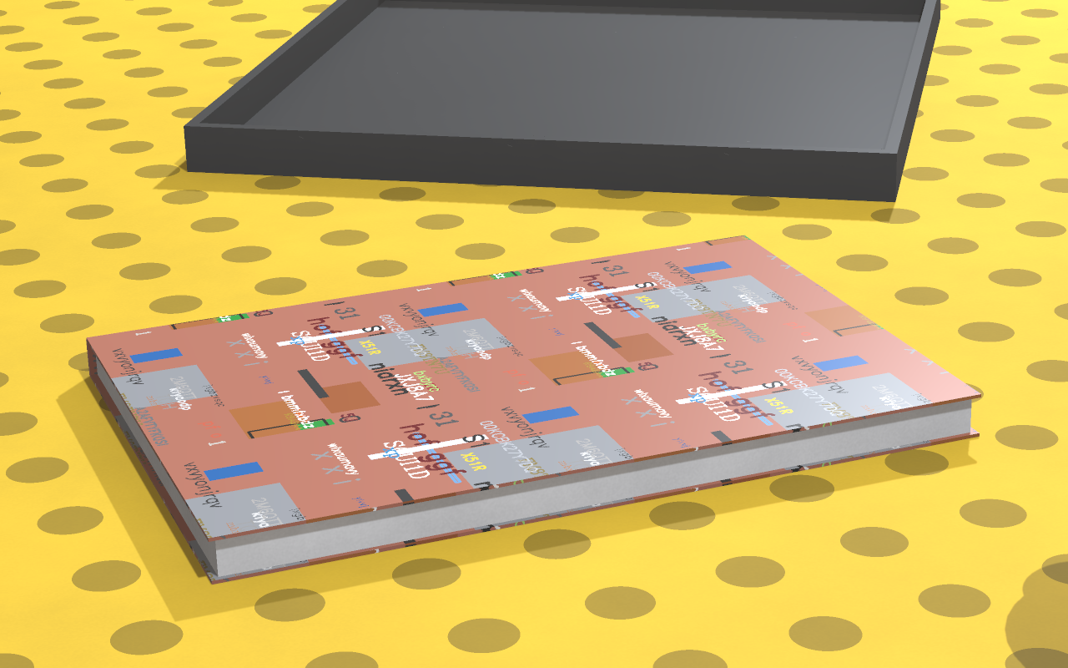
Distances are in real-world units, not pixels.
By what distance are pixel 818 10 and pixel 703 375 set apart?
0.462 metres

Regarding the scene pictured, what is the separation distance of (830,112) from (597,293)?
24.5 cm

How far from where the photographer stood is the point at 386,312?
72.8 centimetres

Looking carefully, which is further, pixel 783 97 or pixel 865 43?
pixel 865 43

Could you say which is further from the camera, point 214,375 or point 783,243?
point 783,243

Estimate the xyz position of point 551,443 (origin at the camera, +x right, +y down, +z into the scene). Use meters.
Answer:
(0.004, 0.029, 0.635)

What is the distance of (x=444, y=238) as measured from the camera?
0.830 meters

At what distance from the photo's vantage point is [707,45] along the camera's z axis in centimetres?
105.2

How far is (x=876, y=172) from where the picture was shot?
85.2 centimetres

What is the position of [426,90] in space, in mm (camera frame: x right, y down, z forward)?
(-44, -100, 995)

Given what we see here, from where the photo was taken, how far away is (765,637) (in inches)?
22.04

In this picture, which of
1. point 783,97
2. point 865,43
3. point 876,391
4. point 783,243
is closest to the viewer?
point 876,391

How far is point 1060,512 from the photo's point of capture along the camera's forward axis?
24.32 inches

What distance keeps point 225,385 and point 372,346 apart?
0.048m

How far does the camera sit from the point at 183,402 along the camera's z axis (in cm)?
66.7

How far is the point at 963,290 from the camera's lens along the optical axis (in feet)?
2.524

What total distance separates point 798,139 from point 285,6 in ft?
1.086
